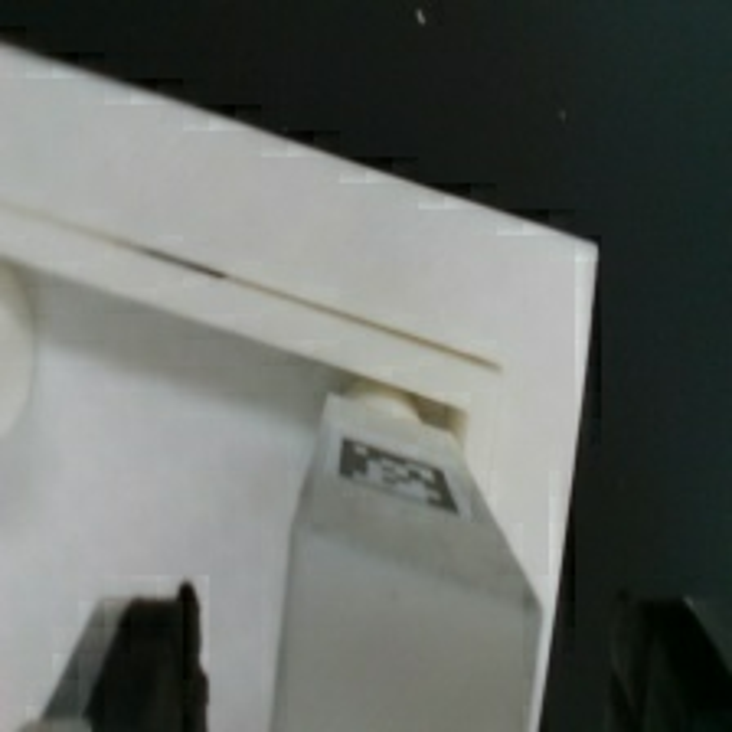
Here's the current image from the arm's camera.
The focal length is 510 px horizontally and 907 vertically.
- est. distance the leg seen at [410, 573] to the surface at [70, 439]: 0.126 m.
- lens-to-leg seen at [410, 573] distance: 0.062 m.
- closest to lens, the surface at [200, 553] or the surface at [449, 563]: The surface at [449, 563].
